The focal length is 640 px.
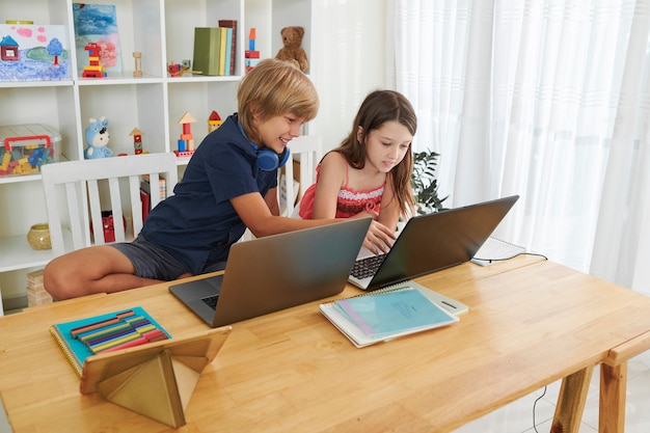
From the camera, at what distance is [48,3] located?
8.77 ft

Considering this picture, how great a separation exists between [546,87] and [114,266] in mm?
1785

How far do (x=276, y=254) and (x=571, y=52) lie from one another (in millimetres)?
1757

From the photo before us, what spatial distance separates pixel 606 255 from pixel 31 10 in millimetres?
2496

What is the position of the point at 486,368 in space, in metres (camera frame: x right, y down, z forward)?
(0.29, 0.28, 1.16)

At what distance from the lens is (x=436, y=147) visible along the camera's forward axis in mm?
3154

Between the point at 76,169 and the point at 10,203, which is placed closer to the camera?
the point at 76,169

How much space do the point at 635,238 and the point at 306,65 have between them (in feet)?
5.26

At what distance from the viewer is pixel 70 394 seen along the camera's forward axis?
3.35 ft

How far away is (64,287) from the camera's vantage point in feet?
5.62

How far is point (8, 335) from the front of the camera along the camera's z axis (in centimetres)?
120

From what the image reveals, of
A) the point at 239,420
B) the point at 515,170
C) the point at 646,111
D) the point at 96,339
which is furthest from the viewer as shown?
the point at 515,170

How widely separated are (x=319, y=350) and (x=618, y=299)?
75cm

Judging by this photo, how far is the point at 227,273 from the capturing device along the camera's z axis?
1.17 m

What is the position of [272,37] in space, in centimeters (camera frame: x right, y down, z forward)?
(-27, -90, 323)

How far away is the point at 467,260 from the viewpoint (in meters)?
1.68

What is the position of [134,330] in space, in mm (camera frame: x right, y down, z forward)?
(-354, 212, 1188)

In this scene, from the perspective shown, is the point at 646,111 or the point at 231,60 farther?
the point at 231,60

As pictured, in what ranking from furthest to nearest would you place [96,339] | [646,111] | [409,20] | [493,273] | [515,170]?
[409,20]
[515,170]
[646,111]
[493,273]
[96,339]

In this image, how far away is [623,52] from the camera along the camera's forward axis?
228 centimetres

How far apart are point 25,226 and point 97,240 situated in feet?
3.46

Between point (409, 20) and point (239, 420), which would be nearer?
point (239, 420)

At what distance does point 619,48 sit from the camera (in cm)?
229
